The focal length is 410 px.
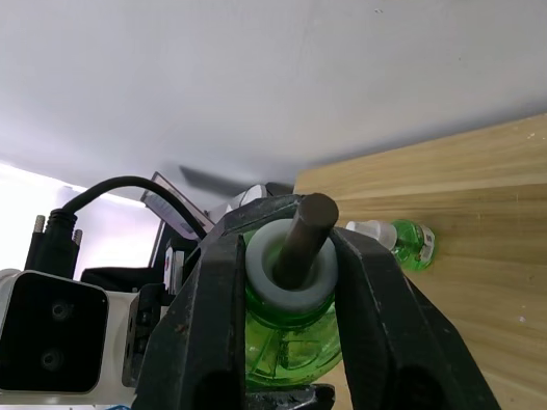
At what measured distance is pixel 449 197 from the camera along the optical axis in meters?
0.38

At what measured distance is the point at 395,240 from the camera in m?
0.36

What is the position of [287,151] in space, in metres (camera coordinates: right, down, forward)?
(0.021, -0.080, 0.614)

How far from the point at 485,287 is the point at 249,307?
0.29m

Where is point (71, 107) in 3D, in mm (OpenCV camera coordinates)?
(-323, -156, 629)

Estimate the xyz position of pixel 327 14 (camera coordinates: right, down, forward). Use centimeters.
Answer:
(3.5, -12.5, 26.5)

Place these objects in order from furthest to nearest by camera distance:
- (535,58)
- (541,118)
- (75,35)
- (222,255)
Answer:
(75,35) → (541,118) → (535,58) → (222,255)

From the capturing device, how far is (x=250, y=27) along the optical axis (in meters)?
0.30

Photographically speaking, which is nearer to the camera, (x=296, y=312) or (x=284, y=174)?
(x=296, y=312)

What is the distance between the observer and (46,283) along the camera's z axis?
5.93 inches

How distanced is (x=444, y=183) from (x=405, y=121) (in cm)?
7.4

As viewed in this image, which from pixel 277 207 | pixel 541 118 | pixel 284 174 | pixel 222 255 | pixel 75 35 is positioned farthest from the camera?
pixel 284 174

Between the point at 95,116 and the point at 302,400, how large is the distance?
648 millimetres

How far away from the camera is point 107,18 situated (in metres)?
0.33

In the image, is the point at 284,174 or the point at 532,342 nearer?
the point at 532,342

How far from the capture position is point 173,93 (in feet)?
1.56

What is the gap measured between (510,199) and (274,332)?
0.29 metres

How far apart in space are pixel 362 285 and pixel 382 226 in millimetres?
297

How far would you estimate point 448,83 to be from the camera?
32.2cm

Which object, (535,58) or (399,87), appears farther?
(399,87)

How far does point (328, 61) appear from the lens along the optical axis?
327 millimetres

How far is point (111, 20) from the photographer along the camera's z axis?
1.087 ft

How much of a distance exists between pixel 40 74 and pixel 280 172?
0.42 metres
